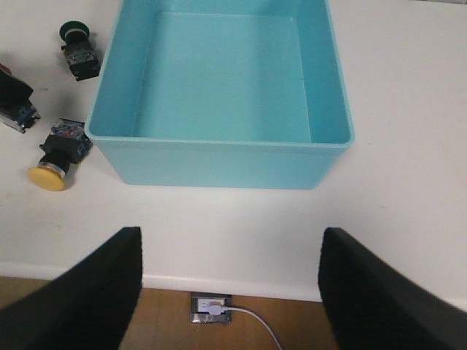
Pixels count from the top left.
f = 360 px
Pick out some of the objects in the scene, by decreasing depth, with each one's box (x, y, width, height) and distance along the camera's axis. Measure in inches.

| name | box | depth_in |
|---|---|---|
| light blue plastic bin | [86, 0, 267, 188] | 18.7 |
| small electronic device | [59, 20, 41, 61] | 18.2 |
| small electronic device | [27, 119, 65, 72] | 15.6 |

